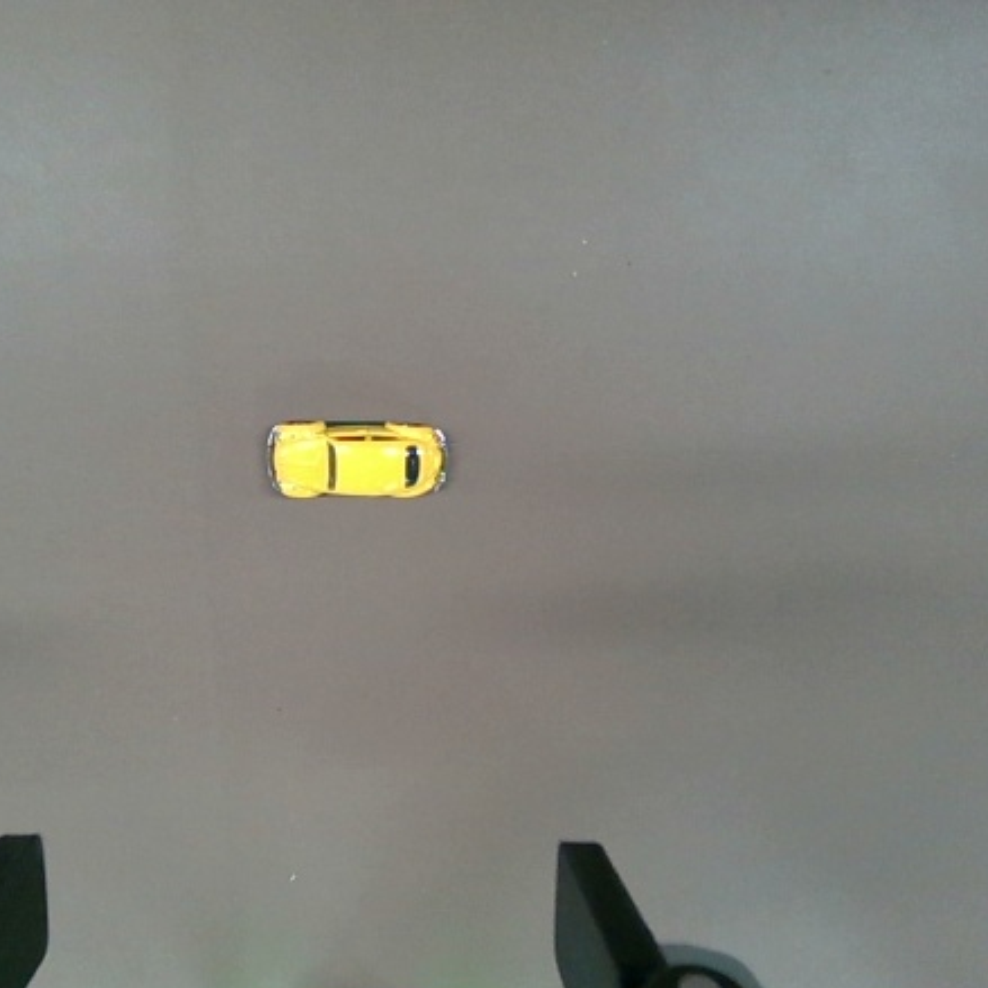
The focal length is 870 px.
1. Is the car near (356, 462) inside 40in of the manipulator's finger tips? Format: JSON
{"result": true}
